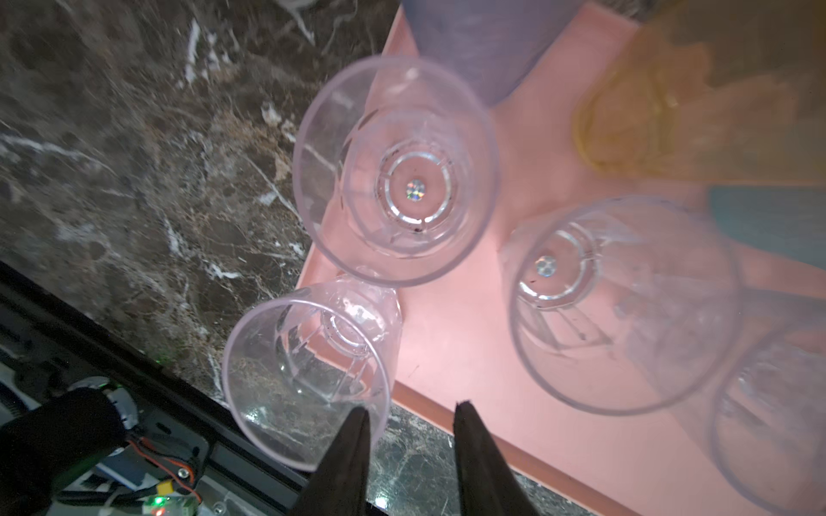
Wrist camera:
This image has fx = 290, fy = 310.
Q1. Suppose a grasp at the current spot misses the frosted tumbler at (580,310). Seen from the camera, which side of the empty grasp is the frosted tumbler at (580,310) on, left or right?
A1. right

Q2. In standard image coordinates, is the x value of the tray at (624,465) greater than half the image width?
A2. yes

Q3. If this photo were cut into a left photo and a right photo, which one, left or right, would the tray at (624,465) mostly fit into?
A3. right

